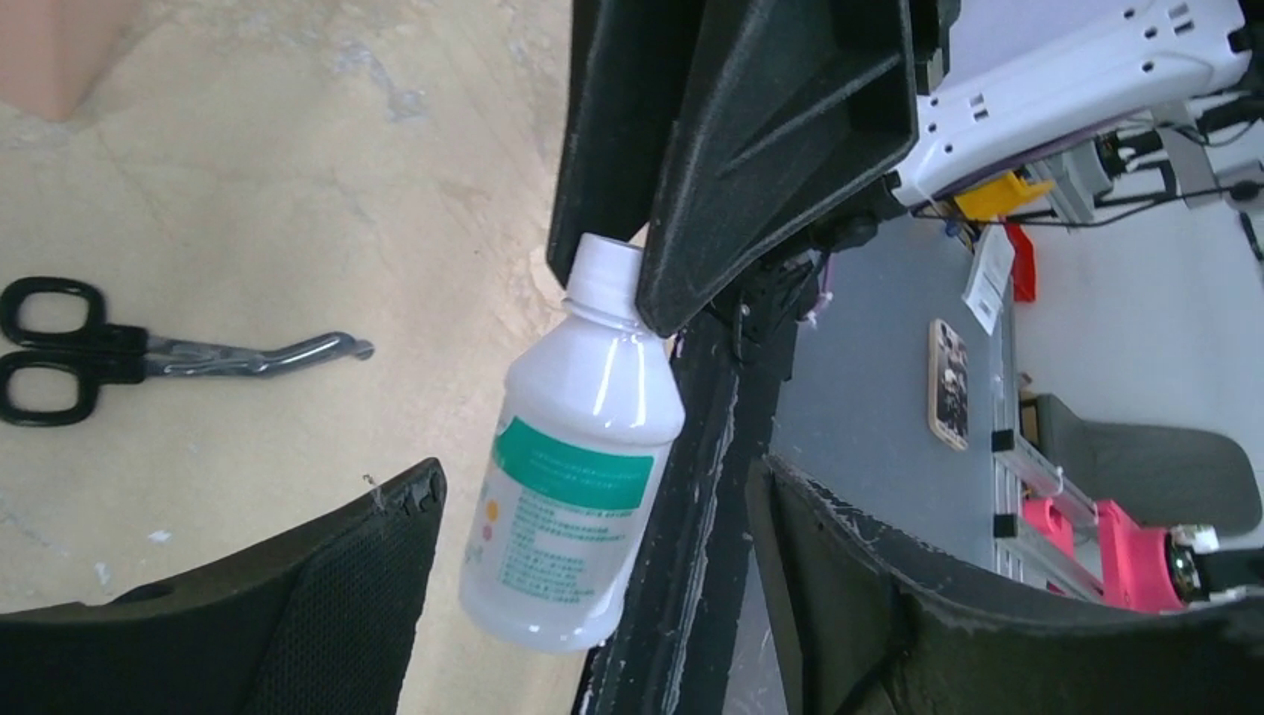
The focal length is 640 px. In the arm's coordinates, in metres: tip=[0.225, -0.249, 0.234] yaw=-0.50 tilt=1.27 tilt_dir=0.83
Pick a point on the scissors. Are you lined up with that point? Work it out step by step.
Scissors: at (108, 353)
Going straight down, the gripper lands at: (608, 471)
Error right in the image ≈ -0.110 m
Error up in the image ≈ 0.070 m
Image right, in the arm's axes = (cos(yaw), sin(yaw)) = (cos(-0.50), sin(-0.50)) = (0.878, -0.479)
Image up, in the arm's axes = (-sin(yaw), cos(yaw)) = (0.479, 0.878)
Move = error right · image right + error up · image up = -0.110 · (0.878, -0.479) + 0.070 · (0.479, 0.878) = (-0.063, 0.114) m
New position = tip + move = (0.225, -0.249) + (-0.063, 0.114) = (0.162, -0.135) m
Distance to move = √((-0.063)² + 0.114²) = 0.130 m
Lined up (within 0.02 m)? 0.130 ≥ 0.02, so no
